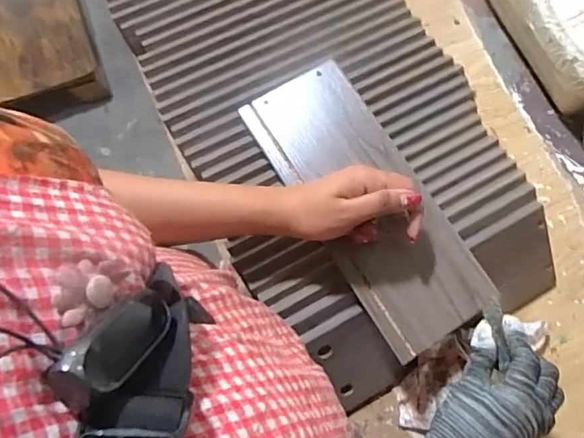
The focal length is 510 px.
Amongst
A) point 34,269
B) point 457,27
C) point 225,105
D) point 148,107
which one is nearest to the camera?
point 34,269

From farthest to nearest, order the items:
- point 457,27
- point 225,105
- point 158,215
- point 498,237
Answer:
point 457,27 > point 225,105 > point 498,237 > point 158,215

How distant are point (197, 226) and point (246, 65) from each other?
22.2 cm

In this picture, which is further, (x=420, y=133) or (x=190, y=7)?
(x=190, y=7)

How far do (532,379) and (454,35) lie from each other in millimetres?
469

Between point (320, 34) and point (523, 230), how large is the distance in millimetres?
315

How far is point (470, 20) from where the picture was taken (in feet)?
2.22

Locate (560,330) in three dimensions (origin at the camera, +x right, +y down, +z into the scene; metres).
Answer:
(0.316, 0.131, 0.567)

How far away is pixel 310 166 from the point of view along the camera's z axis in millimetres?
531

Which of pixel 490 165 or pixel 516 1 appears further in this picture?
pixel 516 1

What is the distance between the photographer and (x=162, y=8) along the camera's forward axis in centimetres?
60.2

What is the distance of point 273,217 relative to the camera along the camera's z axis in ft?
1.50

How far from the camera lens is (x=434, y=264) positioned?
0.48m

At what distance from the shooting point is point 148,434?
212 mm

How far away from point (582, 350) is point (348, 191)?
0.36m

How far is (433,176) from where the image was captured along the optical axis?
1.714 ft

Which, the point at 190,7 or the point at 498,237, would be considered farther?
the point at 190,7

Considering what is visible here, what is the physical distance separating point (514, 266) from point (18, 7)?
1.76 meters

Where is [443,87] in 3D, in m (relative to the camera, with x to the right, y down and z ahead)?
(0.168, -0.146, 0.548)

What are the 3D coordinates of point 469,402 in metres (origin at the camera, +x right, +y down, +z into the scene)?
(0.151, 0.155, 0.419)

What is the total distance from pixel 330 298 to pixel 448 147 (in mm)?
203

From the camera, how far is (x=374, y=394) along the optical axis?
0.56 meters

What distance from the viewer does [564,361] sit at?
0.56 metres
